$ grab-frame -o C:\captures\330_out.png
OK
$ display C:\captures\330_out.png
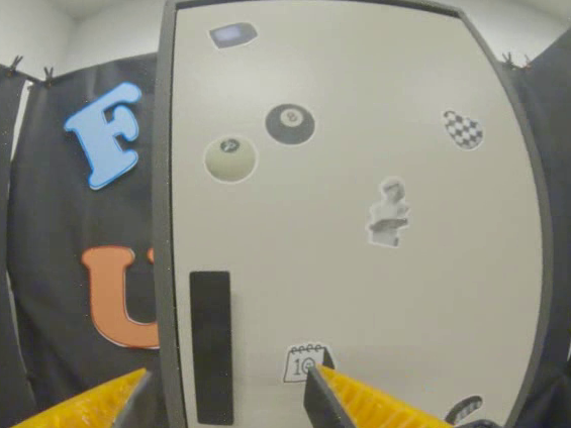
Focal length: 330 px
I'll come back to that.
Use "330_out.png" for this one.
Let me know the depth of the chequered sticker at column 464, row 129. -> 28.0 cm
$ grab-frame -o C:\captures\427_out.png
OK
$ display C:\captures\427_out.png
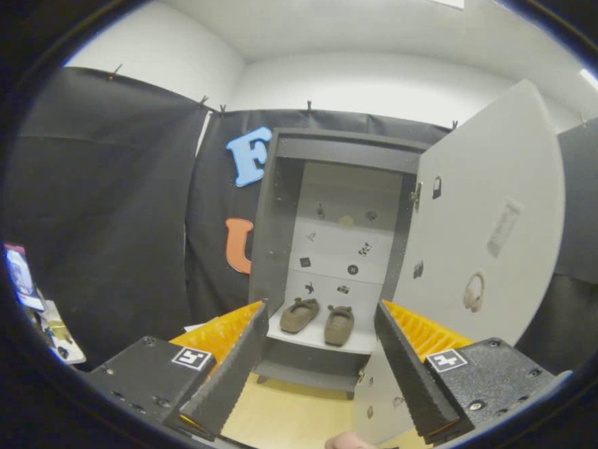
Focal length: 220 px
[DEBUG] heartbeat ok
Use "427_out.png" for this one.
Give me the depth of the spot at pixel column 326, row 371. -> 61.5 cm
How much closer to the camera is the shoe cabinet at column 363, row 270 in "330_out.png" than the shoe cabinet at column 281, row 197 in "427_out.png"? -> 34.9 cm
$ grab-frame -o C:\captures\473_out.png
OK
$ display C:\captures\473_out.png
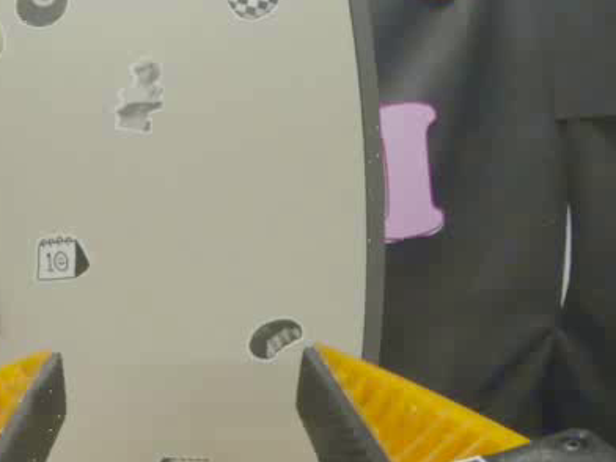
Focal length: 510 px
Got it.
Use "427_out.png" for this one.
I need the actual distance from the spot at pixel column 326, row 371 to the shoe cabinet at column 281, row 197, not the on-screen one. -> 69.5 cm
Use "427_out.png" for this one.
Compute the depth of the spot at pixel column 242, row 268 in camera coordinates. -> 107.2 cm
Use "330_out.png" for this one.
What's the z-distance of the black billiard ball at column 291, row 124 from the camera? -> 28.2 cm
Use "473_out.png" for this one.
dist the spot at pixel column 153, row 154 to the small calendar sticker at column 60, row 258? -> 11.7 cm
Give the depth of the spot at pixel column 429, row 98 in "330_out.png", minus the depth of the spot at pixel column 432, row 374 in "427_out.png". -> 22.9 cm
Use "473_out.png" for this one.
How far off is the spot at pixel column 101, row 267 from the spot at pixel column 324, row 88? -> 23.5 cm
